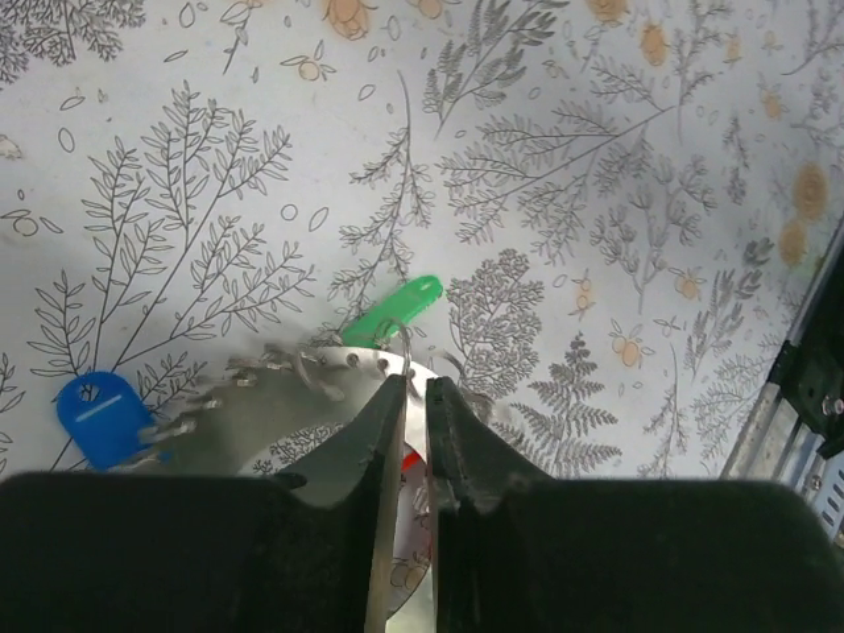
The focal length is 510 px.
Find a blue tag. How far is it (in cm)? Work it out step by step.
Pixel: (103, 425)
Endpoints: (77, 378), (132, 454)
Apparent size = √((132 - 77)² + (454 - 378)²) = 94 px
Physical size ≈ 3.0 cm
Distance from the camera = focal length × physical size / apparent size = 510 × 3.0 / 94 = 16.3 cm
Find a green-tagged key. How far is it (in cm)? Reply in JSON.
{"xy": [376, 326], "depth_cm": 20.3}
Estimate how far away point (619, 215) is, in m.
0.266
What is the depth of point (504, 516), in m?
0.040
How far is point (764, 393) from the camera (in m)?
0.324
